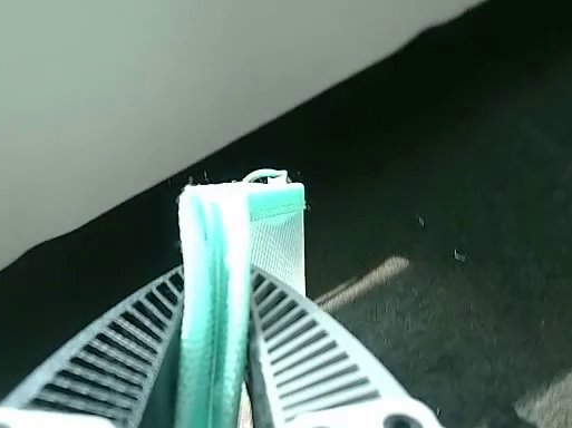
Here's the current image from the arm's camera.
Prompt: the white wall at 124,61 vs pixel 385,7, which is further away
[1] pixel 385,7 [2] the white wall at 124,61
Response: 1

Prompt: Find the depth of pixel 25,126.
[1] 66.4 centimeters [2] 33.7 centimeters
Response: 2

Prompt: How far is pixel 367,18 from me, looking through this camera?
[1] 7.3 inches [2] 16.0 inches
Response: 2

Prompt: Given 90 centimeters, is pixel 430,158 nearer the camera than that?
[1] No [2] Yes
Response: 2

